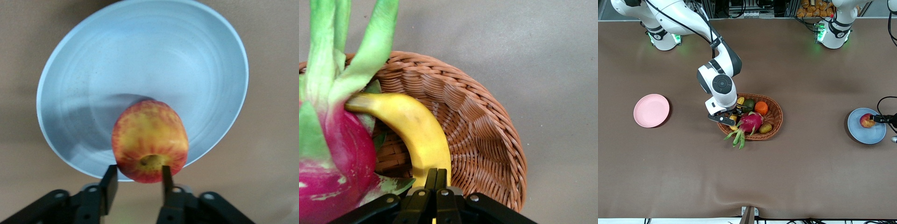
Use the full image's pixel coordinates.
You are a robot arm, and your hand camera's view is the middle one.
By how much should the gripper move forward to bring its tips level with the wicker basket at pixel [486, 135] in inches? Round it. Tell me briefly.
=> Approximately 1 inch.
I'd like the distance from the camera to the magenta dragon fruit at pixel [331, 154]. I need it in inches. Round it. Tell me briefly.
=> 4 inches from the camera.
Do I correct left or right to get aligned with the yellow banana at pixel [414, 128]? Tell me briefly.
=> Left, as far as I can tell.
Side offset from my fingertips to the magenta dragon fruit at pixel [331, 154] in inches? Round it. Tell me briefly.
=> Probably 2 inches left.
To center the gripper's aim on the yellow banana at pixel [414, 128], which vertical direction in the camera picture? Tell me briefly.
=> Looks like up.
